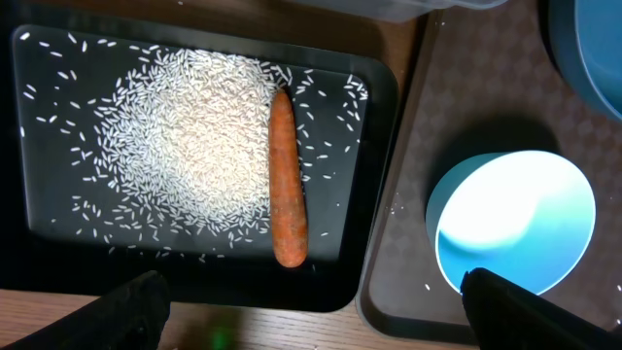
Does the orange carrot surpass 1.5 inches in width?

No.

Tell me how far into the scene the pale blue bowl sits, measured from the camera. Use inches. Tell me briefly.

About 10.6 inches.

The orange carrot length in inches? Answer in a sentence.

It's 5.2 inches long.

